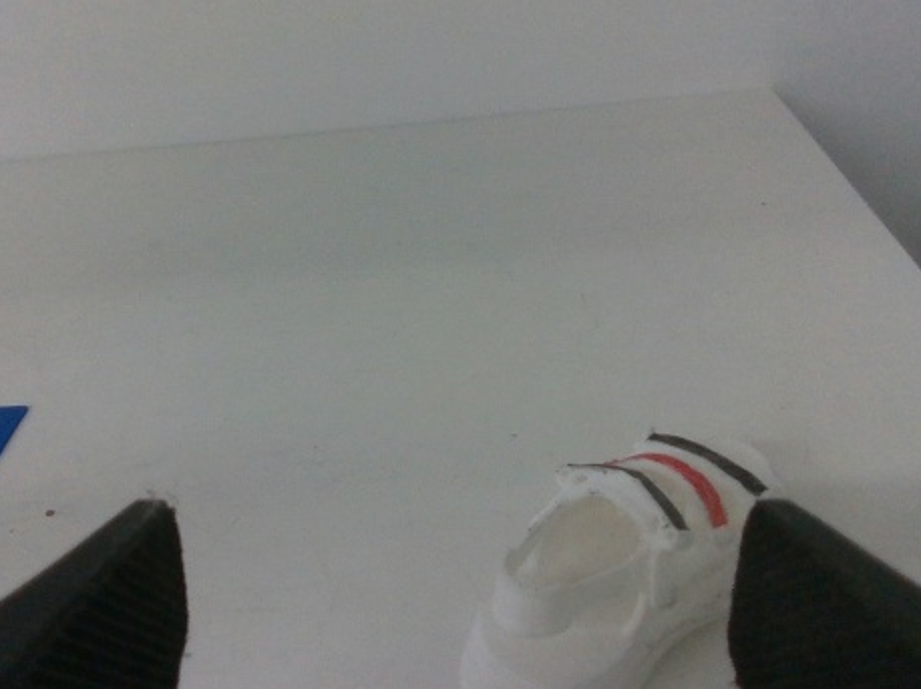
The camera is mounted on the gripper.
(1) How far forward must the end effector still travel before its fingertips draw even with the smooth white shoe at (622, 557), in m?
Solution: Still 0.106 m.
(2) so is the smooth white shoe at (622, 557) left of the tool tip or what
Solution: no
